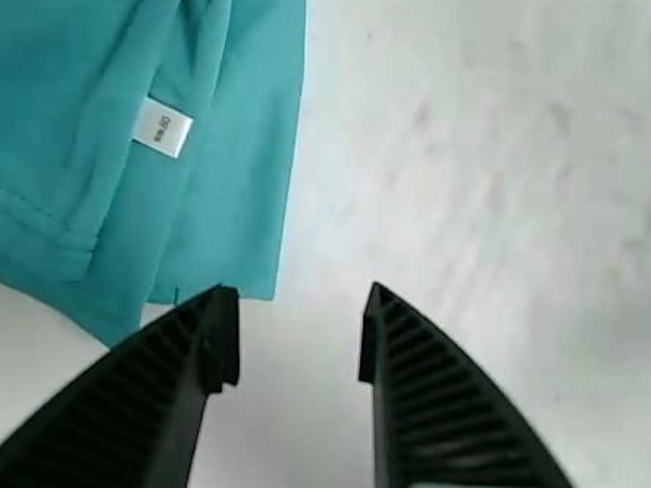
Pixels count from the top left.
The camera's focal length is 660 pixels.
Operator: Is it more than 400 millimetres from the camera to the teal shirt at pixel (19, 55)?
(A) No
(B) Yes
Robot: A
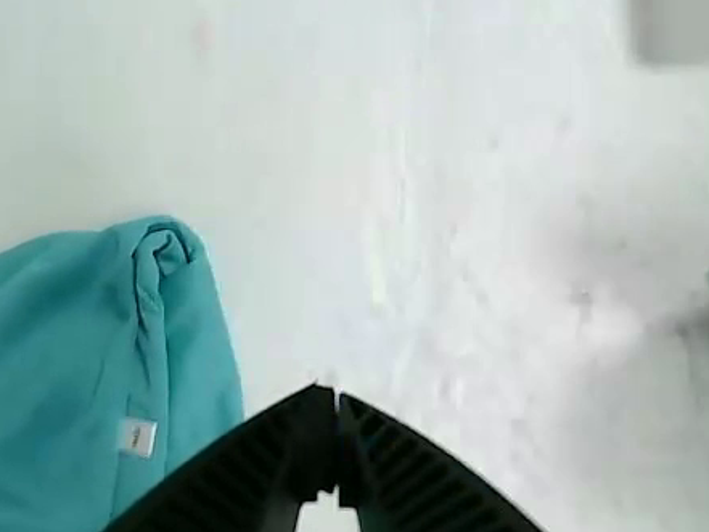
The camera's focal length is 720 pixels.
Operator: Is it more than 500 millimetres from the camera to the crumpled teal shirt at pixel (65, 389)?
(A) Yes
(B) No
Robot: B
